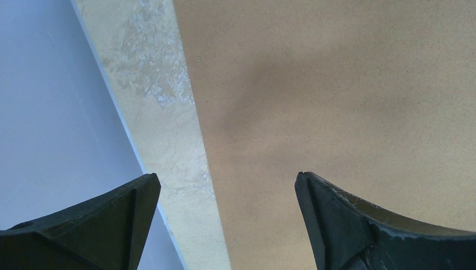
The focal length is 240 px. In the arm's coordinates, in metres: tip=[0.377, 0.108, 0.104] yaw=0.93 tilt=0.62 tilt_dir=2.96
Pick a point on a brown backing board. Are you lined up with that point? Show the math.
Brown backing board: pixel (333, 81)
Spot straight below the gripper: (261, 139)
Error right in the picture ≈ 0.059 m
Error up in the picture ≈ 0.055 m
Picture right, in the arm's axes = (cos(yaw), sin(yaw)) = (cos(0.93), sin(0.93)) = (0.598, 0.802)
Picture up, in the arm's axes = (-sin(yaw), cos(yaw)) = (-0.802, 0.598)
Move = error right · picture right + error up · picture up = 0.059 · (0.598, 0.802) + 0.055 · (-0.802, 0.598) = (-0.009, 0.080) m
Goal = tip + move = (0.377, 0.108) + (-0.009, 0.080) = (0.368, 0.188) m
Length of the move = √((-0.009)² + 0.080²) = 0.081 m
Lined up (within 0.02 m)? 0.081 ≥ 0.02, so no
